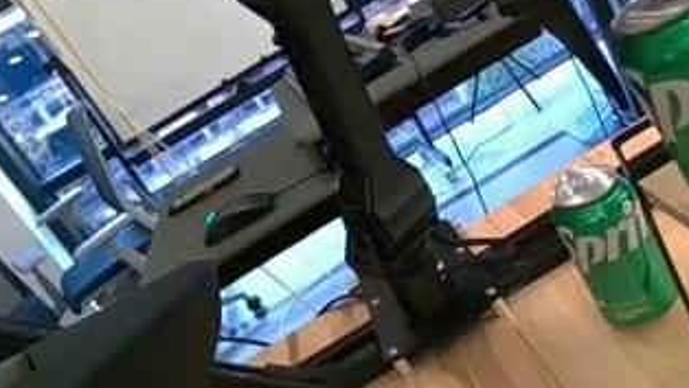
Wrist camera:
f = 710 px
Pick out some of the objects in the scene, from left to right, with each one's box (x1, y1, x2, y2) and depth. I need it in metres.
1. office chair: [37, 103, 268, 318]; 2.811 m
2. black computer mouse: [204, 193, 274, 246]; 1.083 m
3. green soda can: [551, 167, 678, 327]; 0.513 m

